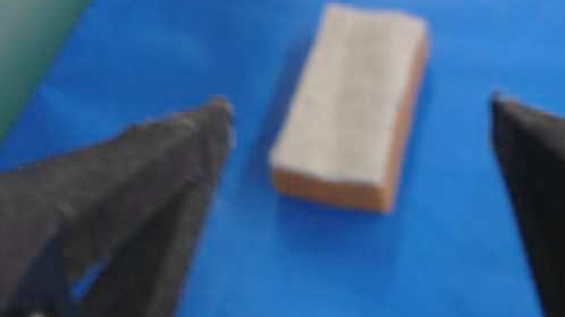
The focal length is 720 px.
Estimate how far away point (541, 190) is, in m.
0.131
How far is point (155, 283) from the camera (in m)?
0.129
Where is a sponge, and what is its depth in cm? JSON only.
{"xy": [353, 106], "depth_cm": 33.9}
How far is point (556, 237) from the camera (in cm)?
13.4
